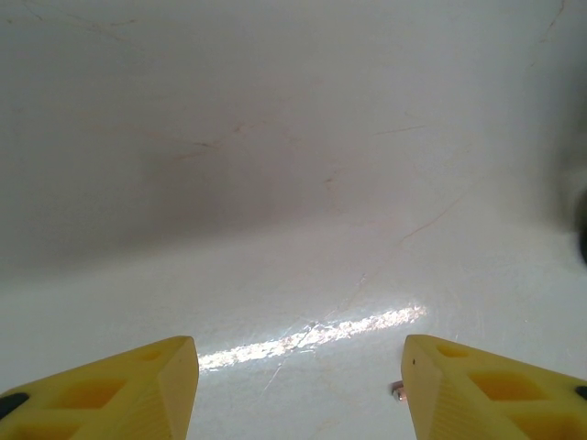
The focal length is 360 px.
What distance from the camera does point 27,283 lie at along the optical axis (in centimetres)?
12.4

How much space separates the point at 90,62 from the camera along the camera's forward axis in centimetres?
12.1

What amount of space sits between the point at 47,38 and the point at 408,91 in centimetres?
13.6

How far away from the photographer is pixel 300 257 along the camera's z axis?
0.151 m

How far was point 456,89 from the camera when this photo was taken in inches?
6.35

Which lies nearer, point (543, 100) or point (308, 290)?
point (308, 290)

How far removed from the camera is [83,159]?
0.124 m

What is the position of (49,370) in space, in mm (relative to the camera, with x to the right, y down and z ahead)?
(-89, 55, 130)

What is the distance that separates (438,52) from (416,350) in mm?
131

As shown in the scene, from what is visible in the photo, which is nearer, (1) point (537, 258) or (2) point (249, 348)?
(2) point (249, 348)

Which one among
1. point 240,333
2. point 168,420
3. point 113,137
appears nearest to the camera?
point 168,420

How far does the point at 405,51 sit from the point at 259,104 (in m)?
0.068

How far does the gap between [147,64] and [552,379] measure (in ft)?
0.470

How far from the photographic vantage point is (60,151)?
0.400ft

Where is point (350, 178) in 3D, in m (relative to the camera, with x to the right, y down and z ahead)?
(0.024, -0.017, 0.153)

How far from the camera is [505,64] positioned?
167 mm

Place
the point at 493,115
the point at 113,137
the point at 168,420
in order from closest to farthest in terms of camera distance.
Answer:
the point at 168,420 < the point at 113,137 < the point at 493,115

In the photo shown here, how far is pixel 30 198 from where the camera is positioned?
0.398ft

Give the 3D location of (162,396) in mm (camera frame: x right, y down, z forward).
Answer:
(-26, 35, 71)

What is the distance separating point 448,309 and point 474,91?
104 millimetres

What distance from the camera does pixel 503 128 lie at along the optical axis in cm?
17.1

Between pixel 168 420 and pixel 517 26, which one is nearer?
pixel 168 420

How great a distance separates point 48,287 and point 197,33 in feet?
0.345
